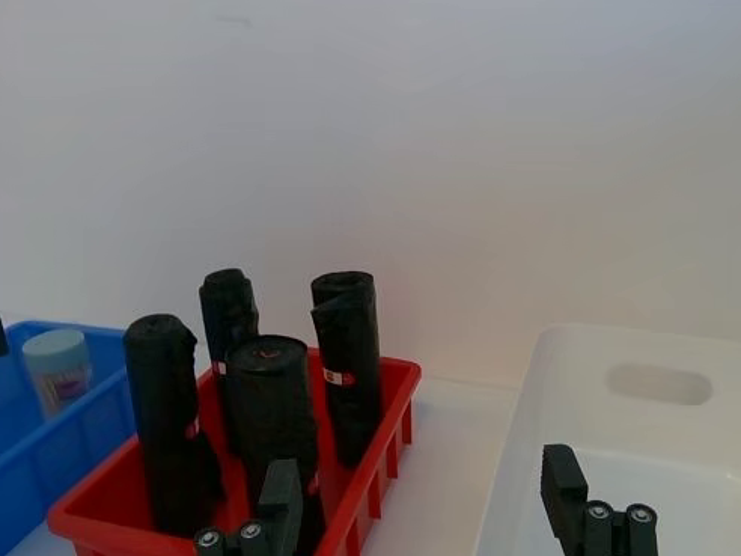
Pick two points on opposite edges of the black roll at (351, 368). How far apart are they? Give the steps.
Actual size ≈ 4.1 cm
Endpoints: (324, 371), (378, 366)
Size in the image = √((378 − 324)² + (371 − 366)²) = 54 px
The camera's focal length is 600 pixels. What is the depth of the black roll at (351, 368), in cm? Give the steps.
Depth = focal length × actual size ÷ size in the image = 600 × 4.1 ÷ 54 = 45.6 cm
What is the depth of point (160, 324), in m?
0.37
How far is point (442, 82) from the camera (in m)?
0.51
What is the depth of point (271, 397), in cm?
32.6
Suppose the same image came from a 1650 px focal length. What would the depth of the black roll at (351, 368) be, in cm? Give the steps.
Depth = focal length × actual size ÷ size in the image = 1650 × 4.1 ÷ 54 = 125.3 cm
